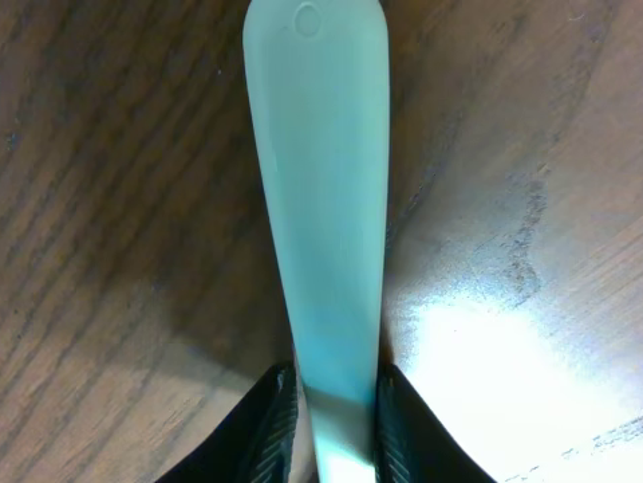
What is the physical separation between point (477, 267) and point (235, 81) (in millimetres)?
55

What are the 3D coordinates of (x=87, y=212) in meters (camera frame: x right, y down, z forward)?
(-0.043, -0.005, 0.081)

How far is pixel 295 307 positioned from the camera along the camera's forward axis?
0.268 ft

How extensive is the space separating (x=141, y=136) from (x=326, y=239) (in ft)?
0.120

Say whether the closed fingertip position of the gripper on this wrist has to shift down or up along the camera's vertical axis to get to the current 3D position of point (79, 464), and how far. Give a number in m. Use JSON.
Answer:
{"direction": "down", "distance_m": 0.020}

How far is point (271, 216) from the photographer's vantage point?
0.253 feet

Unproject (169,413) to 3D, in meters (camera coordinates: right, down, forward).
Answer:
(-0.034, 0.039, 0.099)

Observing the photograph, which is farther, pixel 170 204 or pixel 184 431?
pixel 184 431

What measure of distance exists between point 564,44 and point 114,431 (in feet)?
0.393

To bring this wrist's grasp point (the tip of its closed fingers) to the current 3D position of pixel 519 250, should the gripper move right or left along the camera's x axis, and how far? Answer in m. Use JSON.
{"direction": "right", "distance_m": 0.036}

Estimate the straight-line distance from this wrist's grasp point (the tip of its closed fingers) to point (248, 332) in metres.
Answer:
0.023

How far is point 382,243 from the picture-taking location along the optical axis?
7.9 cm

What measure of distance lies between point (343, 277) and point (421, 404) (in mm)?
25

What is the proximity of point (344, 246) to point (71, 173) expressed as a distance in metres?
0.051

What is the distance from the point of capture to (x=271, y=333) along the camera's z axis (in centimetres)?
9.0

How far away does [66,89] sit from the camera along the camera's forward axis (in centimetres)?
7.3

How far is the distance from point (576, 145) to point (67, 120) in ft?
0.287

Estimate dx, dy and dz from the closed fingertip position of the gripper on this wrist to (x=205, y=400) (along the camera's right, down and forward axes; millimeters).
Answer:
(-27, 1, 2)

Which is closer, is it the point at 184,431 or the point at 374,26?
the point at 374,26

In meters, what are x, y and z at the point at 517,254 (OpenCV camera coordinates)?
(0.037, 0.002, 0.081)

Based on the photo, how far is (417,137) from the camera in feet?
0.242

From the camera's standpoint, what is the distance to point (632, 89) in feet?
0.229

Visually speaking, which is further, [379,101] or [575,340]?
[575,340]

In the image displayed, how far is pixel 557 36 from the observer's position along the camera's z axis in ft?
0.220

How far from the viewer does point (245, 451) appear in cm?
5.9
